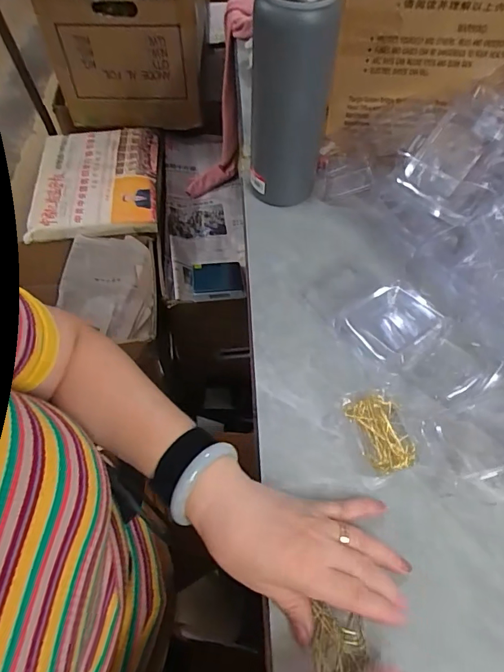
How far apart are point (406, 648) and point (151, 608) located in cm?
22.6

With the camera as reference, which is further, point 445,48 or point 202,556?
point 202,556

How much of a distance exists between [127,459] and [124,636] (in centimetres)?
16.4

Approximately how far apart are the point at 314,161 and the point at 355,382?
0.284 m

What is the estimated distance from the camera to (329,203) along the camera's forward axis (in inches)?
22.26

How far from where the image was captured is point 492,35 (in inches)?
18.63

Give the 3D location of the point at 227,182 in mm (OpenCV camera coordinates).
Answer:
(-63, -393, 1130)

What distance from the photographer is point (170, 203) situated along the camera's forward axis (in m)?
1.100

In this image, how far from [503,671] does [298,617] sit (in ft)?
0.487

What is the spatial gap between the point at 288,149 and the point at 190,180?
0.660 meters

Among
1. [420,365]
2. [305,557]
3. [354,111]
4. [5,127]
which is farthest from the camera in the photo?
[5,127]

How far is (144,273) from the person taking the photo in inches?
43.28

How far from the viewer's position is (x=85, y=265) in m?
1.022

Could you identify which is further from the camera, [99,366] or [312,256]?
[312,256]

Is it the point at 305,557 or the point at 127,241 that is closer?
the point at 305,557

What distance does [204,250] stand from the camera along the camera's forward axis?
1029 millimetres

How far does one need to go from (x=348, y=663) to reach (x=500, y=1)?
2.020 ft

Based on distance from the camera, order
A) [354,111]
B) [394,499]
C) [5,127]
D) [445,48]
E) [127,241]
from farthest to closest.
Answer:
[5,127] → [127,241] → [354,111] → [445,48] → [394,499]

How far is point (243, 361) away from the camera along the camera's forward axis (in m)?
1.133

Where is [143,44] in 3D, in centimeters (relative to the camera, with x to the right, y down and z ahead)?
(-24.4, -65.6, 99.0)

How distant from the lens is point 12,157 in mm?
2017

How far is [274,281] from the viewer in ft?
1.652

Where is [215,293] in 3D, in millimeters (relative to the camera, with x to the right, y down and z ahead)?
(-74, -87, 896)
